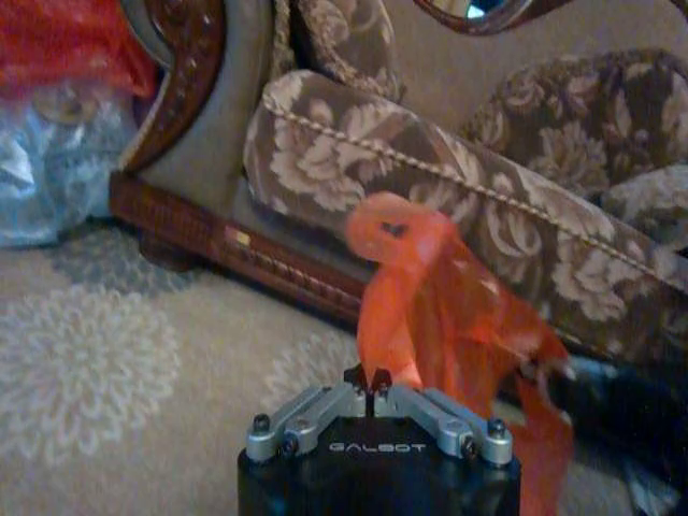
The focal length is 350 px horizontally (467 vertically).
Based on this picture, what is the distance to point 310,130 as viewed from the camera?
2.194ft

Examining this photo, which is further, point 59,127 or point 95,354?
point 59,127

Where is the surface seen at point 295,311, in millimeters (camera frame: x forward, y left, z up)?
(951, 147, -100)

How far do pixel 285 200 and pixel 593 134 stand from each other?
3.871 feet

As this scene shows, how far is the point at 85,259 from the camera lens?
796mm

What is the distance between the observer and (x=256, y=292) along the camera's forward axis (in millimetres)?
946

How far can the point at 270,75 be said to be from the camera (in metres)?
0.740

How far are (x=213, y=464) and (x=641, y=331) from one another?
900mm

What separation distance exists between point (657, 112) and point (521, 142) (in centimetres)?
52.8

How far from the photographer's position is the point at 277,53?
735 millimetres

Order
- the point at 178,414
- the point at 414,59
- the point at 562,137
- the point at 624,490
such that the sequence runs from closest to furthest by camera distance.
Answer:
the point at 178,414 < the point at 624,490 < the point at 562,137 < the point at 414,59

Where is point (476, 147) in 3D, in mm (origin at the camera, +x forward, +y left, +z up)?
(746, -272, 182)

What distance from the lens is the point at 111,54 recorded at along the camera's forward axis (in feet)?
2.532

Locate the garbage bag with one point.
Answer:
(430, 301)

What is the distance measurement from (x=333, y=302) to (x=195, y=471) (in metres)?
0.403

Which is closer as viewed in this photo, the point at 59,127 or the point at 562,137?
the point at 59,127

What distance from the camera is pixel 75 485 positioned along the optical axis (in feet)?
1.633

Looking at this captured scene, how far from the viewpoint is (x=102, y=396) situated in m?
0.599
